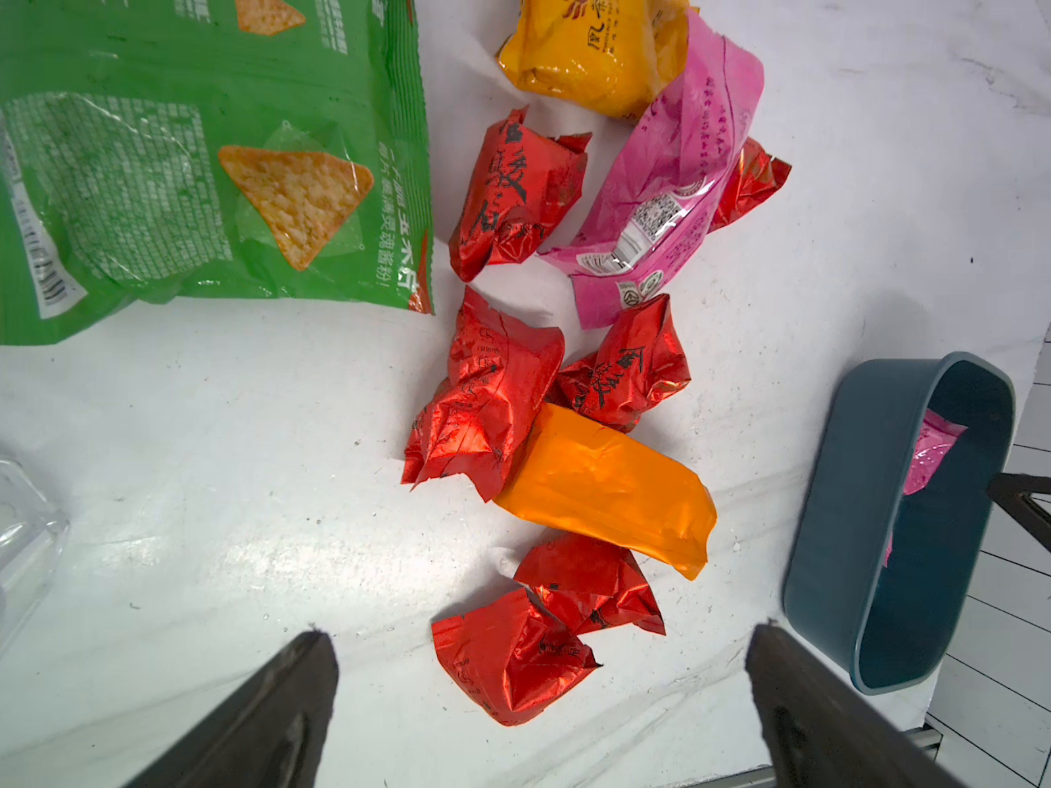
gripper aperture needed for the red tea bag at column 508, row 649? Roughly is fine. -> 0.05 metres
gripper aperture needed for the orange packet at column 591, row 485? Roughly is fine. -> 0.05 metres
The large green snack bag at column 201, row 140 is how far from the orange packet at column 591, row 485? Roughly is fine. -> 0.19 metres
